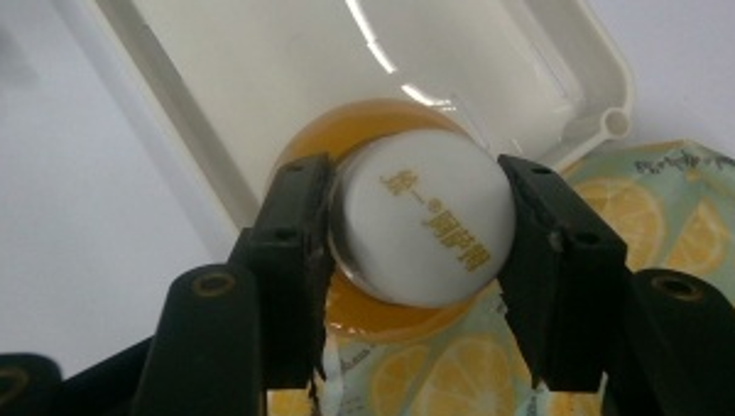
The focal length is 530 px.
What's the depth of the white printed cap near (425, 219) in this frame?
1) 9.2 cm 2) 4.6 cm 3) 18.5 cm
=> 1
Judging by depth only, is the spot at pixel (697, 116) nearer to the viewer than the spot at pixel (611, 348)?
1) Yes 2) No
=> 2
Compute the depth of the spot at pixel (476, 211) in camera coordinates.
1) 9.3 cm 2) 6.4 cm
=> 1
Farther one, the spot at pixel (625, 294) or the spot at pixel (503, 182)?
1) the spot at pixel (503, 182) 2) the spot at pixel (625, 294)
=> 1
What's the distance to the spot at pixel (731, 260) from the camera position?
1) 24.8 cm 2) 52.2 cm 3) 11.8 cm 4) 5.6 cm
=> 1
